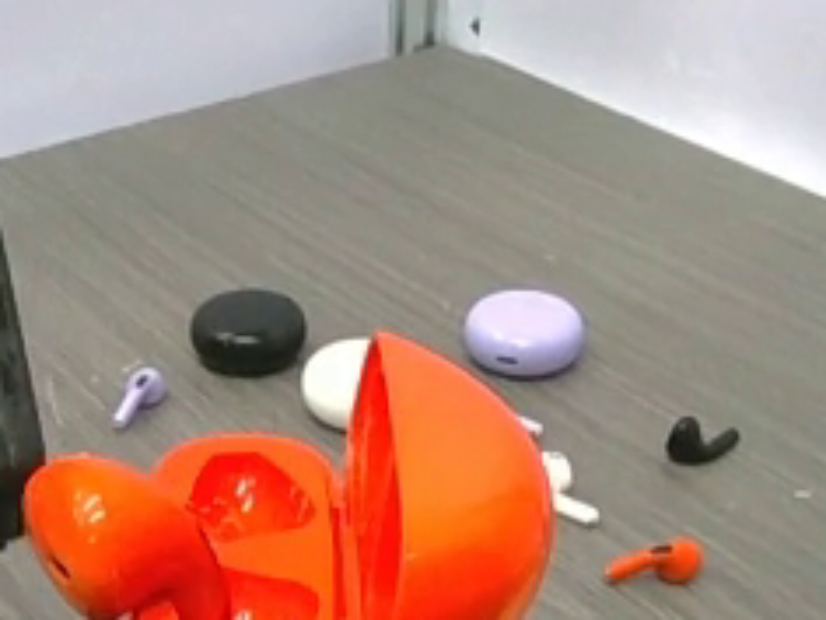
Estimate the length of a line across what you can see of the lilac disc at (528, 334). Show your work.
True size ≈ 4.7 cm
Endpoints: (467, 334), (582, 334)
Apparent size = 582 - 467 = 115 px
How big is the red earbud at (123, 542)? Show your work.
True size ≈ 1.8 cm
Endpoints: (30, 526), (216, 558)
Apparent size = √((216 - 30)² + (558 - 526)²) = 189 px
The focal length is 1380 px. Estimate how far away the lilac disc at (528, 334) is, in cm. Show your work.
Distance from the camera = focal length · true size / apparent size = 1380 · 4.7 / 115 = 56.4 cm
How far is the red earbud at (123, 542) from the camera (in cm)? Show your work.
Distance from the camera = focal length · true size / apparent size = 1380 · 1.8 / 189 = 13.1 cm
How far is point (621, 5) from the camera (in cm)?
80.4
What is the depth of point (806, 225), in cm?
67.3
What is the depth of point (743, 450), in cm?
52.0
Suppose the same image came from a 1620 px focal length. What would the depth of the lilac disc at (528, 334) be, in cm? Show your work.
Distance from the camera = focal length · true size / apparent size = 1620 · 4.7 / 115 = 66.2 cm
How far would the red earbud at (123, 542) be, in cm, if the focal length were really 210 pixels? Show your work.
Distance from the camera = focal length · true size / apparent size = 210 · 1.8 / 189 = 2.0 cm
